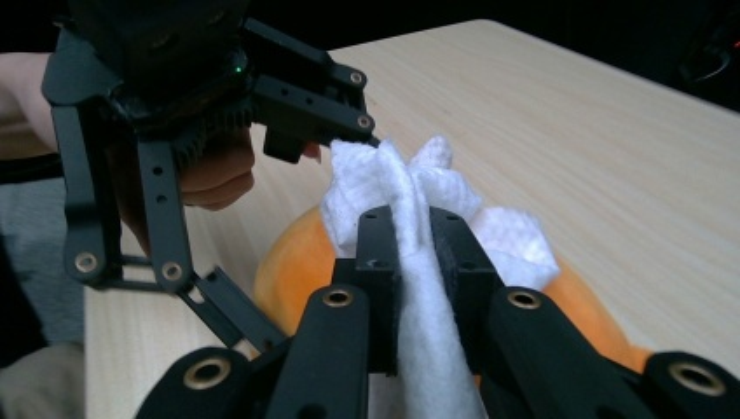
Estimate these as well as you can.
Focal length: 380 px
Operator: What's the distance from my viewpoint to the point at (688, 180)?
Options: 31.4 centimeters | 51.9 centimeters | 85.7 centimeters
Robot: 31.4 centimeters
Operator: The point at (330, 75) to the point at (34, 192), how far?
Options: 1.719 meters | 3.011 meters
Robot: 1.719 meters
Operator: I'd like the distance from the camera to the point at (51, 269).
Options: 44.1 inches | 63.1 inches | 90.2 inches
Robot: 44.1 inches
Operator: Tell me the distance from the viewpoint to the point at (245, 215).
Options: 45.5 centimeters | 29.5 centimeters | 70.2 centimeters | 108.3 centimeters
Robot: 29.5 centimeters
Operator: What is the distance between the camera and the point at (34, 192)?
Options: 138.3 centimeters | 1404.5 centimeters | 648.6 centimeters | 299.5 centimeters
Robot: 138.3 centimeters
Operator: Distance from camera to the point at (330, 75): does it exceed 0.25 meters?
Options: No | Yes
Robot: No
